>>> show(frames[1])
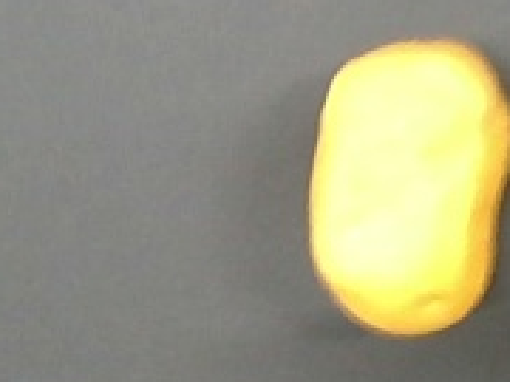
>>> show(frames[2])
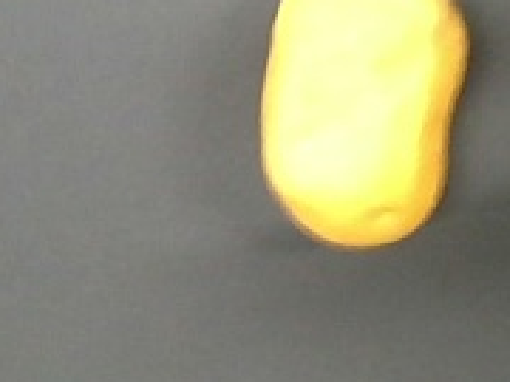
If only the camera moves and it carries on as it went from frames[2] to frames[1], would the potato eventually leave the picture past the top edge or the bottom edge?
the bottom edge
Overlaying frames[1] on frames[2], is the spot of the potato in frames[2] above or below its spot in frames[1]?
above
